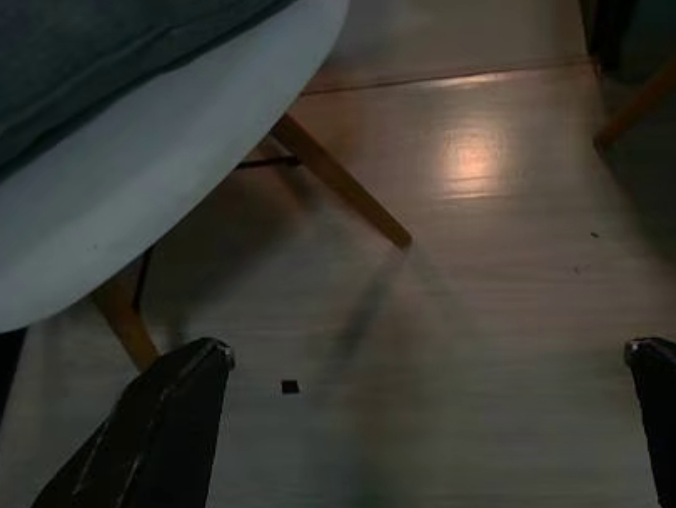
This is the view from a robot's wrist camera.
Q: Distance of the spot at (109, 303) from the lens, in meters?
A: 0.671 meters.
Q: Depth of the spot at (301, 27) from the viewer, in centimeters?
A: 48.9 centimeters.
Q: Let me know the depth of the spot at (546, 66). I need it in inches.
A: 38.9 inches.
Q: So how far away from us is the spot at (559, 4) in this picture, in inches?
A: 40.8 inches.
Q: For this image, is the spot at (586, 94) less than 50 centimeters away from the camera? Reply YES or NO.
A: NO.
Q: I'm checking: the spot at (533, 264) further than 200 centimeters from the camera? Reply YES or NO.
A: NO.
